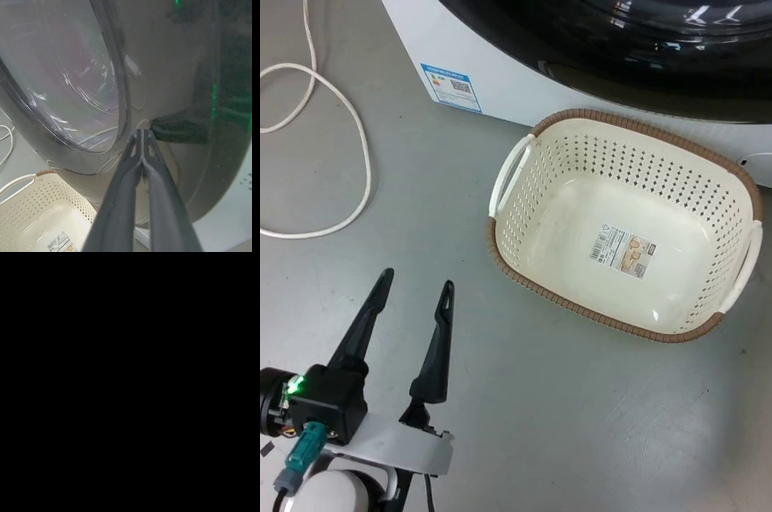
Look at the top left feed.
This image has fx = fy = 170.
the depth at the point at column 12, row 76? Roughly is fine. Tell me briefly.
336 mm, roughly.

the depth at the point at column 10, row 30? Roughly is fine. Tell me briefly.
282 mm, roughly.

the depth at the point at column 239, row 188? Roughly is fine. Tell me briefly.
131 mm, roughly.

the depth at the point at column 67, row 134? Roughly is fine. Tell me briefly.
323 mm, roughly.

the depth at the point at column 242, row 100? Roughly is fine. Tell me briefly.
91 mm, roughly.

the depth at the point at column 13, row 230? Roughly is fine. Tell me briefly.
480 mm, roughly.

